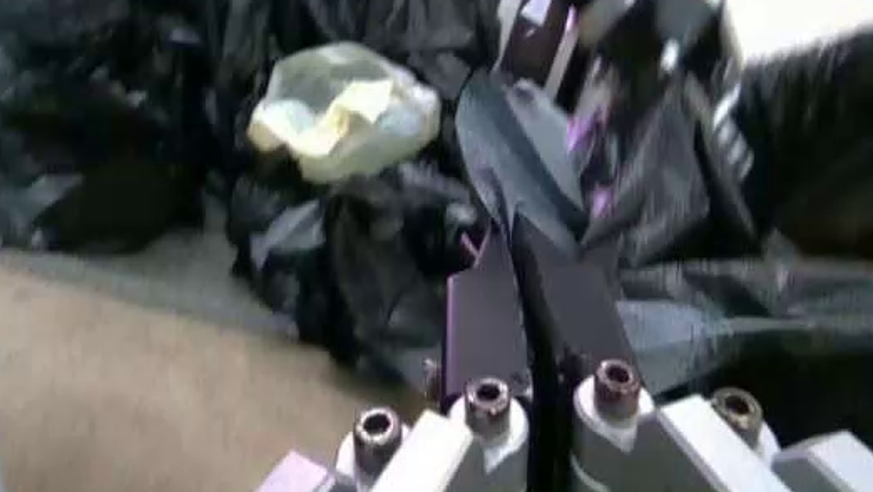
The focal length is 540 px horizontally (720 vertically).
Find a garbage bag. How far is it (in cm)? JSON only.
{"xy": [347, 111], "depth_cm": 78.3}
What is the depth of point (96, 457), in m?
0.506
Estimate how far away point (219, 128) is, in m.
0.799
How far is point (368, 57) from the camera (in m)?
0.854
